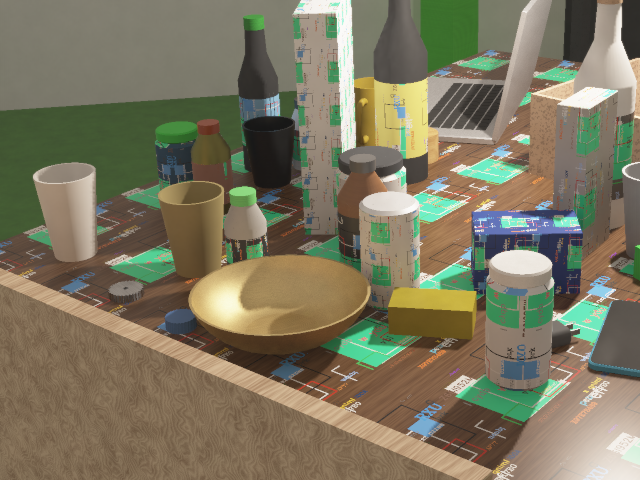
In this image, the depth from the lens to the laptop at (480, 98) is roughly 1.93 m.
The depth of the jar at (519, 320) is 1.03 m.
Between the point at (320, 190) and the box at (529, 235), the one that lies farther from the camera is the point at (320, 190).
